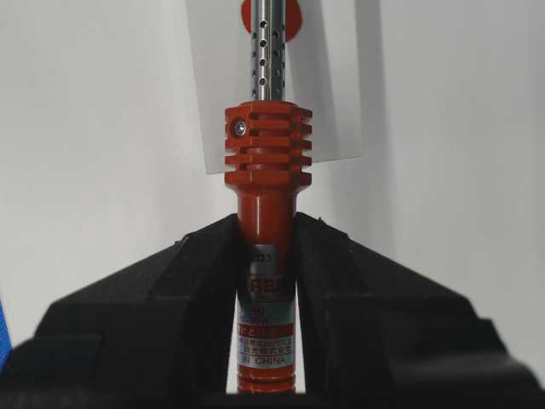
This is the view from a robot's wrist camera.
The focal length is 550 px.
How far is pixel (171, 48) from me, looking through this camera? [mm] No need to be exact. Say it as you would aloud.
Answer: Two hundred twelve millimetres
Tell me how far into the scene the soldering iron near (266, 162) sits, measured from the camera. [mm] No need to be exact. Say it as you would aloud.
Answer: One hundred forty-five millimetres
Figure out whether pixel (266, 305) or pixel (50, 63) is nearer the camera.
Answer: Pixel (266, 305)
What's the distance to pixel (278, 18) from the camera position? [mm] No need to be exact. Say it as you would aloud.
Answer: One hundred fifty-three millimetres
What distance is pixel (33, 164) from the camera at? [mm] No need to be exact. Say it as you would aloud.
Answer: Two hundred seventeen millimetres
